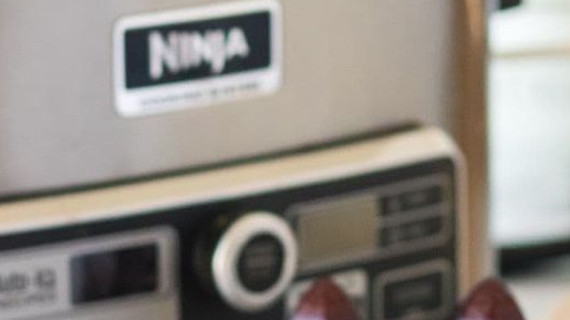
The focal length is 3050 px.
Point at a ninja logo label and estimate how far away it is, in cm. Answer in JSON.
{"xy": [196, 55], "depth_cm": 110.4}
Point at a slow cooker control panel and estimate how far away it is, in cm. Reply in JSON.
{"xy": [167, 315], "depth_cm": 110.4}
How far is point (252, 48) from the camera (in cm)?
112.0
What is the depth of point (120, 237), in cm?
108.6
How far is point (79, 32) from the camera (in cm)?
107.7
